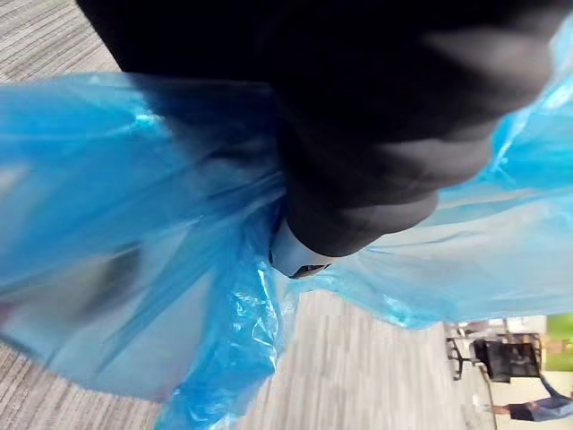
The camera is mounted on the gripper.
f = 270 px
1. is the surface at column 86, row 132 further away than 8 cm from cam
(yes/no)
Yes
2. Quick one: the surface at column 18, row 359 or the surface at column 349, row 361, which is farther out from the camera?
The surface at column 349, row 361
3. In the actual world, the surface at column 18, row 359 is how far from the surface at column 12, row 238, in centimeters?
45.3 cm
